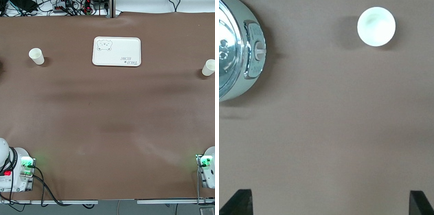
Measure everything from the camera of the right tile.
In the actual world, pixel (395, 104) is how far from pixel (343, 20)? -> About 0.234 m apart.
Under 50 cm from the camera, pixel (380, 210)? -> no
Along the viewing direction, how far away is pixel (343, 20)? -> That's 0.613 m.
